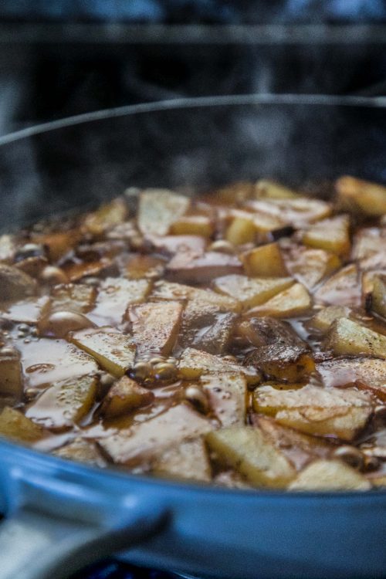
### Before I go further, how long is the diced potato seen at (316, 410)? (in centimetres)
Approximately 3.0 cm.

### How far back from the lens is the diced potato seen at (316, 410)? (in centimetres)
Approximately 24.5 cm.

